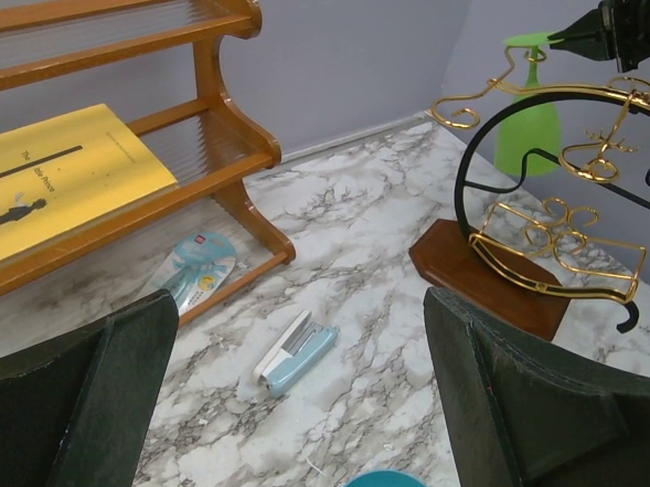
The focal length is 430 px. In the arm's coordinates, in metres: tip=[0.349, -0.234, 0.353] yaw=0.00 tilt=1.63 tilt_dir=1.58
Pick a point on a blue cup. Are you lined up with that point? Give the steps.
Blue cup: pixel (379, 486)
Spot straight below the gripper: below the picture
Offset right in the picture ≈ 0.070 m
Offset up in the picture ≈ -0.011 m (measured in the arm's xy plane; from this camera angle, the point appears above the landing spot)
Picture right, in the arm's axes = (cos(yaw), sin(yaw)) = (cos(0.00), sin(0.00)) = (1.000, 0.000)
Picture up, in the arm's axes = (-sin(yaw), cos(yaw)) = (0.000, 1.000)
Move = offset right × picture right + offset up × picture up = 0.070 × (1.000, 0.000) + (-0.011) × (0.000, 1.000) = (0.070, -0.011) m
New position = tip + move = (0.349, -0.234) + (0.070, -0.011) = (0.419, -0.245) m
Length of the move = √(0.070² + (-0.011)²) = 0.071 m
Lined up (within 0.02 m)? 0.071 ≥ 0.02, so no
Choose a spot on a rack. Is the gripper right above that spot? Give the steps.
Rack: pixel (202, 138)
Spot straight below the gripper: below the picture
Offset right in the picture ≈ -0.107 m
Offset up in the picture ≈ 0.346 m
Picture right, in the arm's axes = (cos(yaw), sin(yaw)) = (cos(0.00), sin(0.00)) = (1.000, 0.000)
Picture up, in the arm's axes = (-sin(yaw), cos(yaw)) = (0.000, 1.000)
Move = offset right × picture right + offset up × picture up = -0.107 × (1.000, 0.000) + 0.346 × (0.000, 1.000) = (-0.107, 0.346) m
New position = tip + move = (0.349, -0.234) + (-0.107, 0.346) = (0.242, 0.112) m
Length of the move = √((-0.107)² + 0.346²) = 0.362 m
Lined up (within 0.02 m)? 0.362 ≥ 0.02, so no
